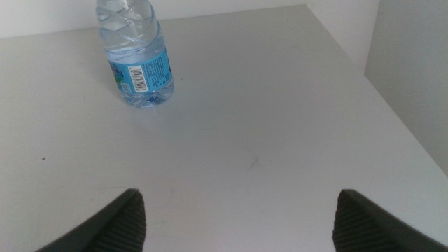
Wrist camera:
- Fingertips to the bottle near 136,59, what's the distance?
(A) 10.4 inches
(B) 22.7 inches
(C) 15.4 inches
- A
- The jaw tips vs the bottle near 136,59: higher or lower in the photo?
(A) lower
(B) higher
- A
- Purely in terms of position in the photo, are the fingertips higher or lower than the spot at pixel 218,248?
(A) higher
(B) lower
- A
